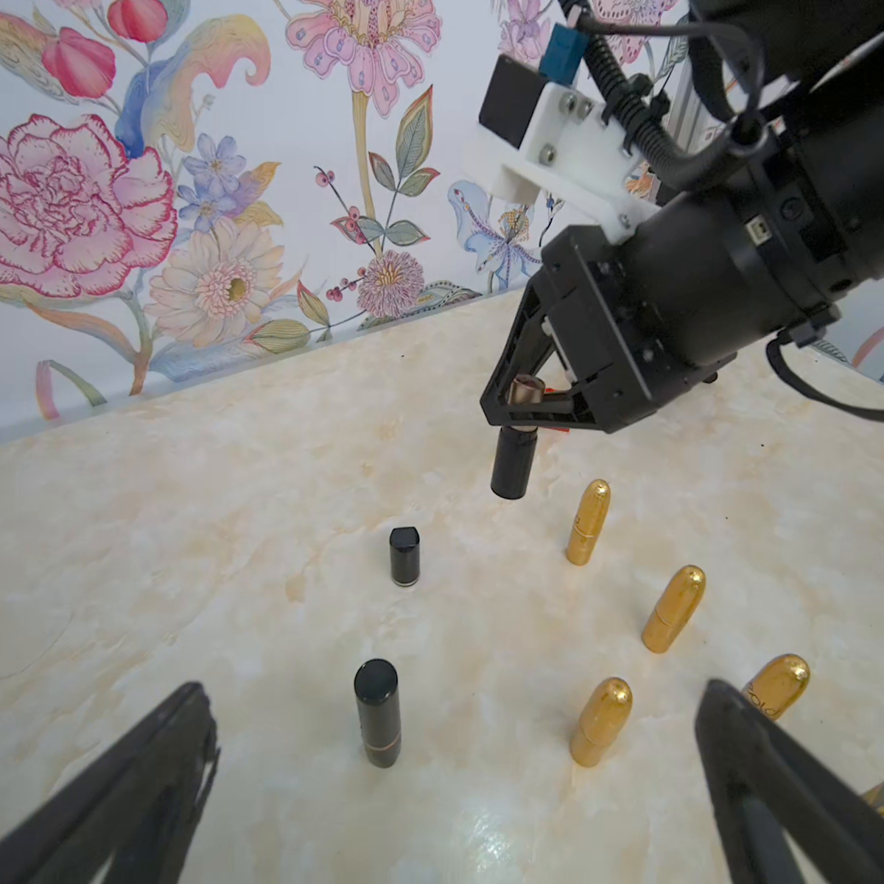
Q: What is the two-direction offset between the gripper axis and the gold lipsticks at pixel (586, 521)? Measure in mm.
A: Right: 89 mm, then down: 118 mm.
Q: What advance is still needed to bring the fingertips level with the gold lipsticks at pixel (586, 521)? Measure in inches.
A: Approximately 8.4 in.
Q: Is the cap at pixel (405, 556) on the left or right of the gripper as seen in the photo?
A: Left.
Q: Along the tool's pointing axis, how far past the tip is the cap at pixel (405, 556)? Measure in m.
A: Approximately 0.197 m.
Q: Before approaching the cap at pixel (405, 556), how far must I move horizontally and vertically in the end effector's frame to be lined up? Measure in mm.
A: Left: 34 mm, then down: 131 mm.
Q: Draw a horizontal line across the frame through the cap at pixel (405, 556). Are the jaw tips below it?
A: Yes.
